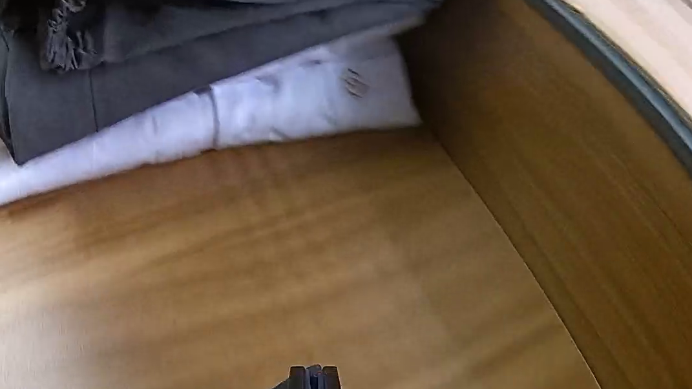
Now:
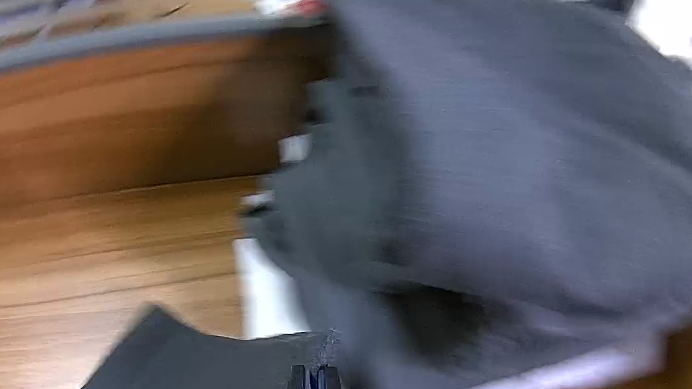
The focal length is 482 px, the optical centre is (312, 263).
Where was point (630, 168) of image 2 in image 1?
out of view
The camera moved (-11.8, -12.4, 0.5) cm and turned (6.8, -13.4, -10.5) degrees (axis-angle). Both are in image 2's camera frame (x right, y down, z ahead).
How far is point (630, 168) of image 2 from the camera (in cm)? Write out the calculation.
Match in image 1: out of view, so can't triangulate
Depth by eye: about 18.7 cm
